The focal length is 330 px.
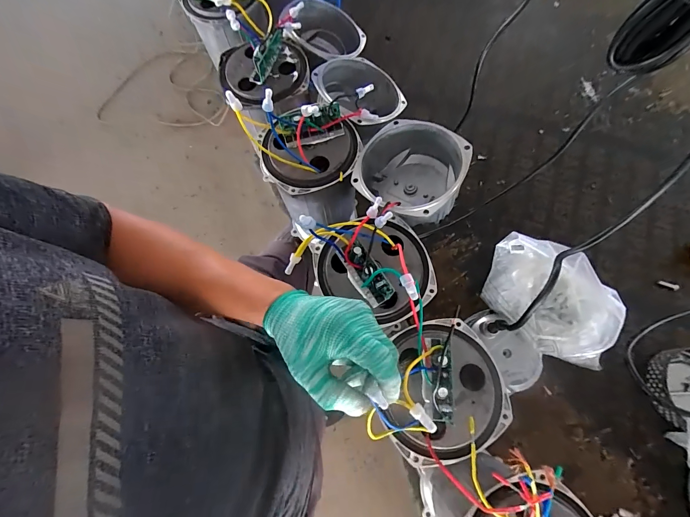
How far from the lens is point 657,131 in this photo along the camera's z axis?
0.679 metres

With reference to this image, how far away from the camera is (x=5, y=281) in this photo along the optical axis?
195 mm

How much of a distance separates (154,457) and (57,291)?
0.416 ft

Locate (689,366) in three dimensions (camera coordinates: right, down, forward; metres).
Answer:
(0.586, 0.184, 0.557)

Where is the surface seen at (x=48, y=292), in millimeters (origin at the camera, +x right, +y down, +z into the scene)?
(-188, 21, 208)

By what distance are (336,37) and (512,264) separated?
52.2 cm

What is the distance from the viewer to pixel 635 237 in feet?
2.066

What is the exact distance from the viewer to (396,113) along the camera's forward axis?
1.662 ft

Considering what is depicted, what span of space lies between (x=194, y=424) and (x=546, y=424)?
1.765 feet

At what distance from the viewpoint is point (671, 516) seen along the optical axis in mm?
504

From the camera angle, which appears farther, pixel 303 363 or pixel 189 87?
pixel 189 87

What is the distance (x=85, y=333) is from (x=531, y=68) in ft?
3.156

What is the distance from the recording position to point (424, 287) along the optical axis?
1.249 ft

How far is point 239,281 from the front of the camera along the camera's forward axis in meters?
0.344

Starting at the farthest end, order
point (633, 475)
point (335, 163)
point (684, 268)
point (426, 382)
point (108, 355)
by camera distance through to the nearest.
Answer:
point (684, 268)
point (633, 475)
point (335, 163)
point (426, 382)
point (108, 355)

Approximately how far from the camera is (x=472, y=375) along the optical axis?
34.2 centimetres

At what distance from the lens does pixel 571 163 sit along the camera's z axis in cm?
68.9

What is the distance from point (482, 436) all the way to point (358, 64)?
551 millimetres

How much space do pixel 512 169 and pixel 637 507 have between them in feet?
1.990

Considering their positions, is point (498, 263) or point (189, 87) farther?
point (189, 87)

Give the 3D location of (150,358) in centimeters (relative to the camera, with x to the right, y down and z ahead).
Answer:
(-14.5, 7.5, 24.4)

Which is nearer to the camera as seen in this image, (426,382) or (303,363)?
(303,363)

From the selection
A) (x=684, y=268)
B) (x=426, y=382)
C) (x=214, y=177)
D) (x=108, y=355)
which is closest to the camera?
(x=108, y=355)
